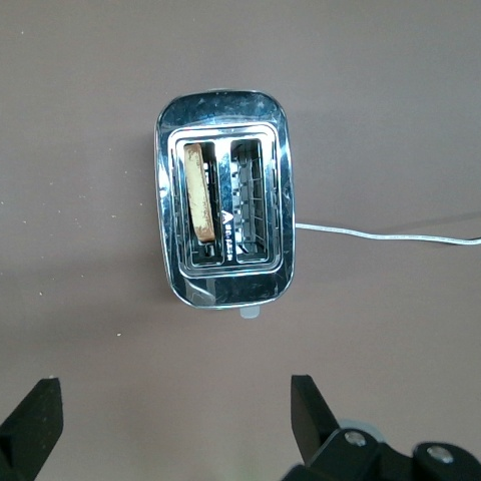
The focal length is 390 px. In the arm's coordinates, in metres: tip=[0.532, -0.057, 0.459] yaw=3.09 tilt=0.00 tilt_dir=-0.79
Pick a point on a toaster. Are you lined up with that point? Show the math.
Toaster: pixel (223, 291)
Where the gripper would land: (191, 266)
Offset right in the picture ≈ 0.037 m
Offset up in the picture ≈ -0.029 m
Picture right, in the arm's axes = (cos(yaw), sin(yaw)) = (cos(3.09), sin(3.09)) = (-0.999, 0.052)
Picture up, in the arm's axes = (-sin(yaw), cos(yaw)) = (-0.052, -0.999)
Move = offset right × picture right + offset up × picture up = 0.037 × (-0.999, 0.052) + (-0.029) × (-0.052, -0.999) = (-0.035, 0.031) m
Target = tip + move = (0.532, -0.057) + (-0.035, 0.031) = (0.497, -0.026) m
Distance to move = √((-0.035)² + 0.031²) = 0.047 m
Lined up (within 0.02 m)? 0.047 ≥ 0.02, so no
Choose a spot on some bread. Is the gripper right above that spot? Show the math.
Bread: pixel (200, 190)
Where the gripper would land: (191, 266)
Offset right in the picture ≈ 0.012 m
Offset up in the picture ≈ 0.085 m
Picture right, in the arm's axes = (cos(yaw), sin(yaw)) = (cos(3.09), sin(3.09)) = (-0.999, 0.052)
Picture up, in the arm's axes = (-sin(yaw), cos(yaw)) = (-0.052, -0.999)
Move = offset right × picture right + offset up × picture up = 0.012 × (-0.999, 0.052) + 0.085 × (-0.052, -0.999) = (-0.016, -0.084) m
Target = tip + move = (0.532, -0.057) + (-0.016, -0.084) = (0.516, -0.141) m
Distance to move = √((-0.016)² + (-0.084)²) = 0.086 m
Lined up (within 0.02 m)? 0.086 ≥ 0.02, so no
